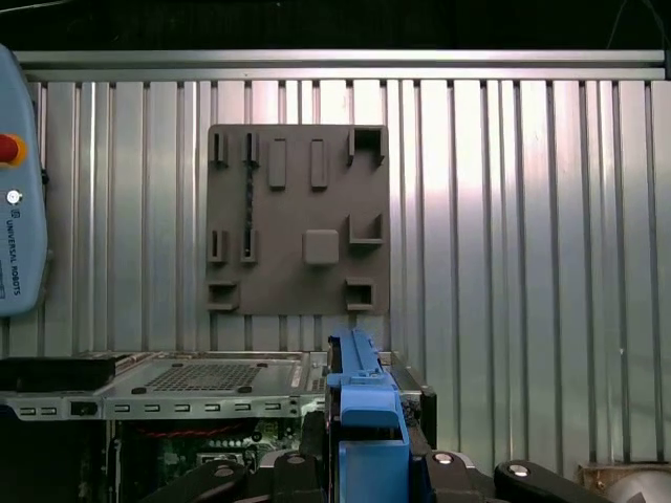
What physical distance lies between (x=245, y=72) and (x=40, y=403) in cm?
38.6

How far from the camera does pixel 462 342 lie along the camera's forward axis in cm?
47.7

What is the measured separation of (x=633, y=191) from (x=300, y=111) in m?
0.404

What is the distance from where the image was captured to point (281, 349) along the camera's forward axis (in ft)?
1.554

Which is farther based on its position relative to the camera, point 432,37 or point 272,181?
point 432,37

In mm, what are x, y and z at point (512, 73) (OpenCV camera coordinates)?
(209, -216, 488)

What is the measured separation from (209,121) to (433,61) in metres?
0.273

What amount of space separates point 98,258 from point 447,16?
1.292 metres

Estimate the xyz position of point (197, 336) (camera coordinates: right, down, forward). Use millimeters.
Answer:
(-157, 92, 471)

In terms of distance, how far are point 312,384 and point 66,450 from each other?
0.290 meters

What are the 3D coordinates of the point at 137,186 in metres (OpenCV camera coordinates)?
(-0.228, -0.081, 0.476)

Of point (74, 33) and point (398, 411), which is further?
point (74, 33)

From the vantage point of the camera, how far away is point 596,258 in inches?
18.98

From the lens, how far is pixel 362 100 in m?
0.484

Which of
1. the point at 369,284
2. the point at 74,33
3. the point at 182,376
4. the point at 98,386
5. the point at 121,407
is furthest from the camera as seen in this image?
the point at 74,33

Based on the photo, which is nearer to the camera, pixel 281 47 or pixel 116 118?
pixel 116 118

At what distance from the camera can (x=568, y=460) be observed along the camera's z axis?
47.5 centimetres

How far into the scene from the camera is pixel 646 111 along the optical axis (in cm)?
49.3

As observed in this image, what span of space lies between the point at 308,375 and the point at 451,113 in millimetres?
340

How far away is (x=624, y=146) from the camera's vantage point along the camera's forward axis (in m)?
0.487

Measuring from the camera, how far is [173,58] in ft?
1.578

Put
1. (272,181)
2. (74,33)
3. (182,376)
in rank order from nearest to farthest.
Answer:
1. (182,376)
2. (272,181)
3. (74,33)

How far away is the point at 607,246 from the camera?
483 mm
